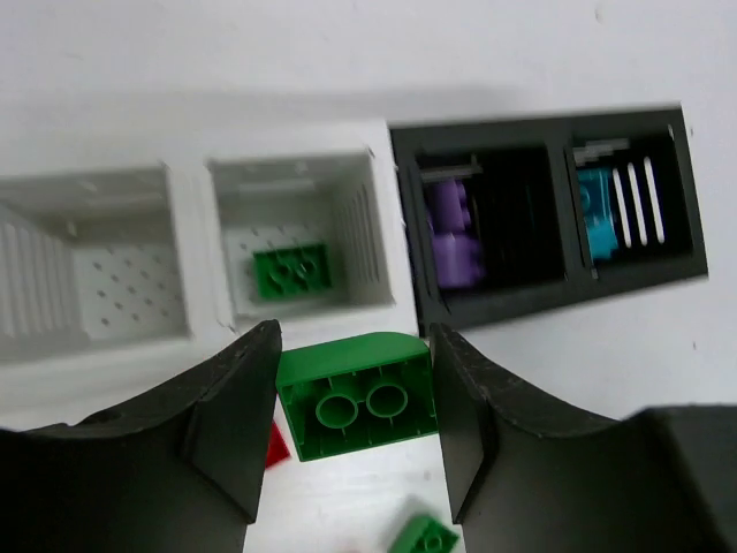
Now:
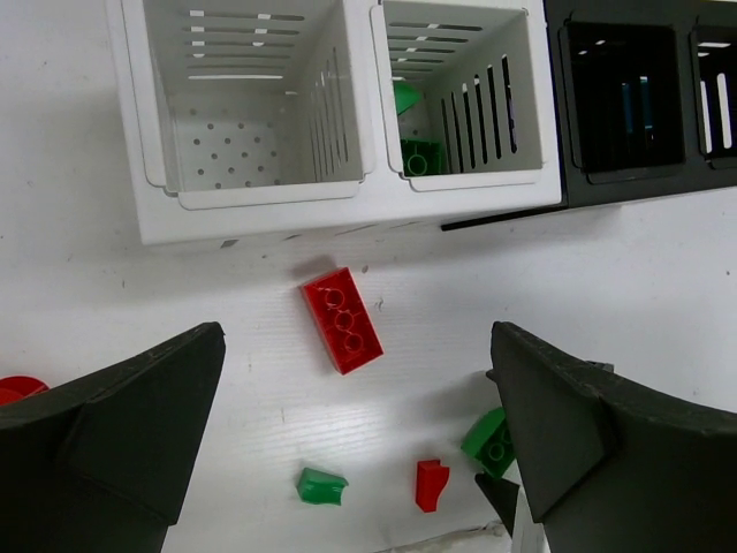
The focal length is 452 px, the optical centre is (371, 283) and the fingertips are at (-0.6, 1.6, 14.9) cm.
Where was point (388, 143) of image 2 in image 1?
[216, 302]
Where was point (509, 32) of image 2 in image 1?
[362, 170]
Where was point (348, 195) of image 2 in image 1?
[178, 353]
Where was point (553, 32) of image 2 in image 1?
[403, 170]
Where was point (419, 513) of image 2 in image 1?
out of view
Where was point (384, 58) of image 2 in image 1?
[210, 221]
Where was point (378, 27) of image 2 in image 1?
[205, 192]
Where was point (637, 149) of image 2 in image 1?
[527, 259]
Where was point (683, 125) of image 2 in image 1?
[562, 239]
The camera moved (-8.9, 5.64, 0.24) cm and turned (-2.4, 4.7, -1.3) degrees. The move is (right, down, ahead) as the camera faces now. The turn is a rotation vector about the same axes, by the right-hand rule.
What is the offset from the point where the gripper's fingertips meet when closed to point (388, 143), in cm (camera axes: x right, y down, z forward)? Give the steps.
Same point in image 1: (216, 302)
Lens distortion: small
Without the rotation = (216, 302) rotated by (2.4, -4.7, 1.3) degrees = (173, 279)
Shift in x = 173 - 388 = -215 px
Pixels from centre = 173 - 371 = -198 px
Depth = (focal length × move right - pixels from centre × move ahead) / shift = (452 × (-8.9) - (-198) × 0.24) / (-215) = (-4022.8 - (-47.52)) / (-215) = -3975.28 / (-215) = 18.5 cm
Right of the camera = (x - centre x) × depth / focal length = (388 - 371) × 18.5 / 452 = 0.7 cm
Down from the camera = (y - centre y) × depth / focal length = (143 - 283) × 18.5 / 452 = -5.7 cm
From the fingertips = (right, down, depth) - fingertips = (0.7, -5.7, 18.5) - (-0.6, 1.6, 14.9) = (1.3, -7.3, 3.6) cm
Would the fingertips close on that exact spot? no
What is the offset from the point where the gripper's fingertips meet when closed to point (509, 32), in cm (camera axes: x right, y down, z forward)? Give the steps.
Same point in image 1: (362, 170)
Lens distortion: small
Without the rotation = (362, 170) rotated by (2.4, -4.7, 1.3) degrees = (327, 148)
Shift in x = 327 - 509 = -182 px
Pixels from centre = 327 - 371 = -44 px
Depth = (focal length × move right - pixels from centre × move ahead) / shift = (452 × (-8.9) - (-44) × 0.24) / (-182) = (-4022.8 - (-10.56)) / (-182) = -4012.24 / (-182) = 22.0 cm
Right of the camera = (x - centre x) × depth / focal length = (509 - 371) × 22.0 / 452 = 6.7 cm
Down from the camera = (y - centre y) × depth / focal length = (32 - 283) × 22.0 / 452 = -12.2 cm
From the fingertips = (right, down, depth) - fingertips = (6.7, -12.2, 22.0) - (-0.6, 1.6, 14.9) = (7.3, -13.8, 7.1) cm
Would the fingertips close on that exact spot? no
